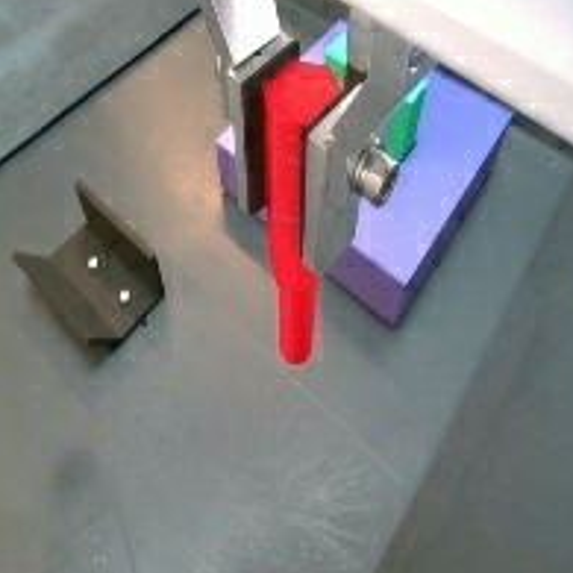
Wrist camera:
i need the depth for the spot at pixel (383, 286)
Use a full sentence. Along the camera's viewing axis, the spot at pixel (383, 286) is 16.6 in out.
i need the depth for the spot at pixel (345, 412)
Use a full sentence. Along the camera's viewing axis, the spot at pixel (345, 412) is 15.9 in out.
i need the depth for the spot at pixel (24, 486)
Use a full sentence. Along the camera's viewing axis, the spot at pixel (24, 486) is 14.4 in out.
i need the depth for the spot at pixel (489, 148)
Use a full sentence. Along the camera's viewing axis, the spot at pixel (489, 148) is 19.1 in out.
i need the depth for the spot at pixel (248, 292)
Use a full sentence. Along the camera's viewing axis, the spot at pixel (248, 292) is 18.2 in out.
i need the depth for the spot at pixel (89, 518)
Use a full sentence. Along the camera's viewing axis, the spot at pixel (89, 518) is 14.0 in out.
